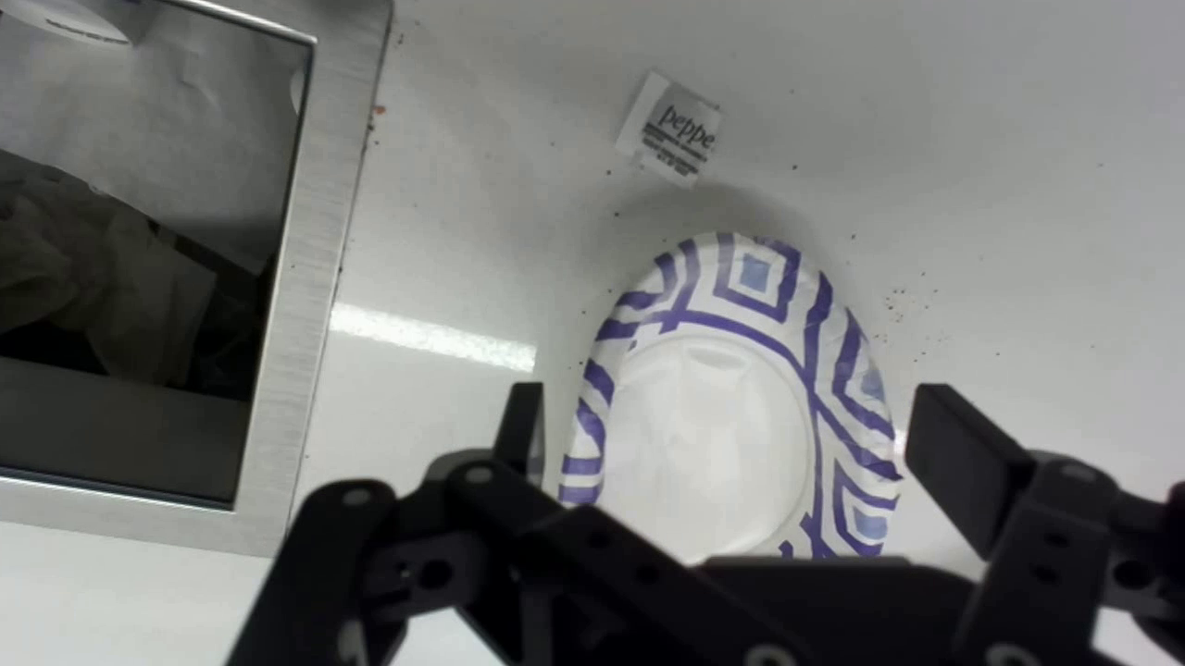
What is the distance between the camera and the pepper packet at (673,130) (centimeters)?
21.5
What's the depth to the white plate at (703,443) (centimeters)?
25.5
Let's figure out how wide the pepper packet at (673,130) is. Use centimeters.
3.0
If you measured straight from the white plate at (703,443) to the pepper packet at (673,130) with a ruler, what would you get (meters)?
0.114
